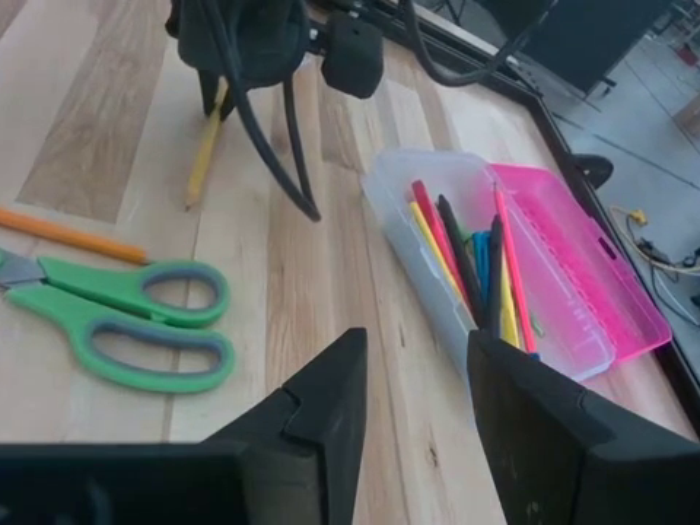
Of pixel (x=161, y=136) and pixel (x=487, y=385), is the latter farther from the camera? (yes/no) No.
Under 20cm from the camera, pixel (x=605, y=296)? (yes/no) No.
Please determine how far apart pixel (x=668, y=314) and pixel (x=161, y=136) are. Give it in centimetres. Number only. 277.1
What's the depth of pixel (x=59, y=353) in this frame, in centimetres? Number only. 21.6
Find which of pixel (x=668, y=314) and pixel (x=70, y=400) lies farther from the camera. pixel (x=668, y=314)
Compute the depth of pixel (x=568, y=108) in camera coordinates. Give it in centimetres. Number only. 355.1
dist pixel (x=605, y=296) to pixel (x=568, y=108), in centimetres? Number only. 360.6
